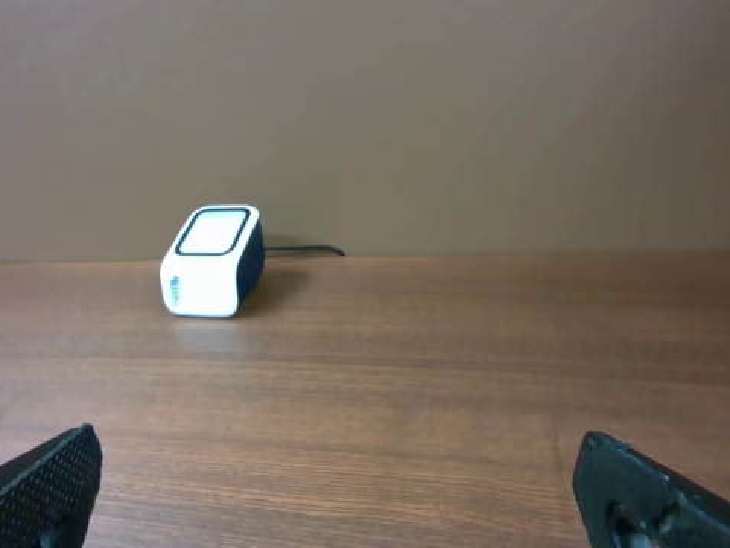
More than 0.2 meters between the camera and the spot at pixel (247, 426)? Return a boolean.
True
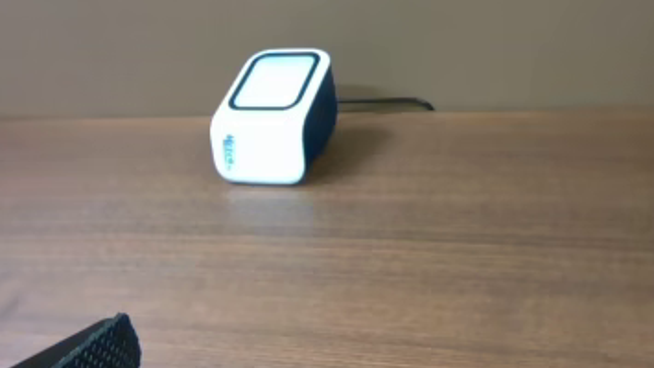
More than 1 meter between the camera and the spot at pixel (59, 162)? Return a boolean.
False
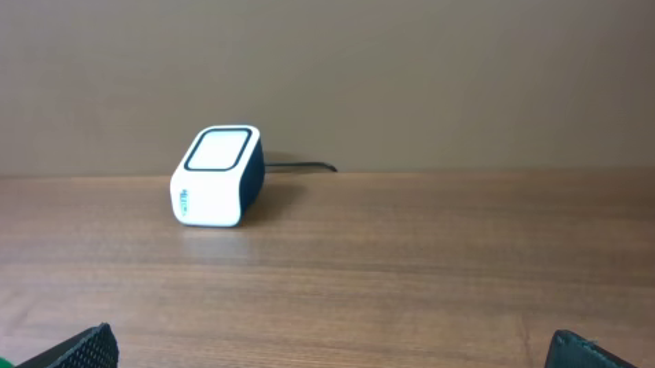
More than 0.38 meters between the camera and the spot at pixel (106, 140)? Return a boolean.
True
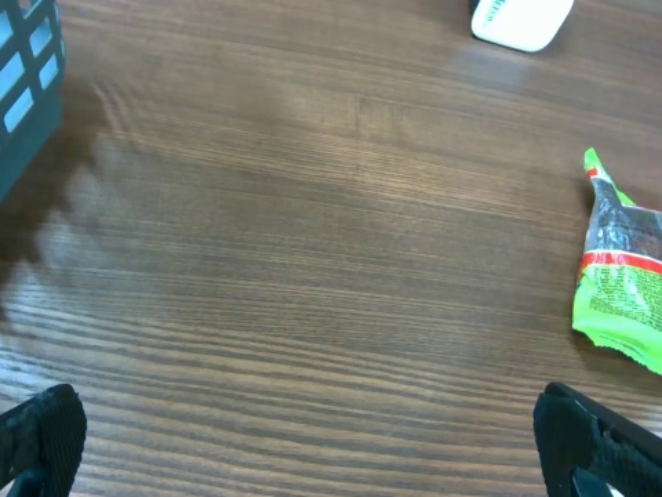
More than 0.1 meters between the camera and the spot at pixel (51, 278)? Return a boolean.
True
